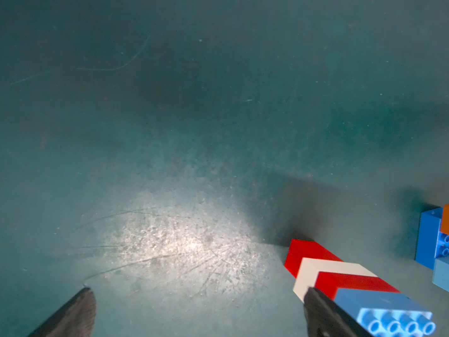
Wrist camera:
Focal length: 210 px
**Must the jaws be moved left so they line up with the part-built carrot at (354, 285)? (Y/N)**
N

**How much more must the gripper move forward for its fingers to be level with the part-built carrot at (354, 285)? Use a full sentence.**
The part-built carrot at (354, 285) lies ahead of the gripper tips, along the gripper axis, by 4.8 centimeters.

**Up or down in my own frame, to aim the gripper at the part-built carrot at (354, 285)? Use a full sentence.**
For pointing at the part-built carrot at (354, 285), the required vertical shift in the gripper frame is down.

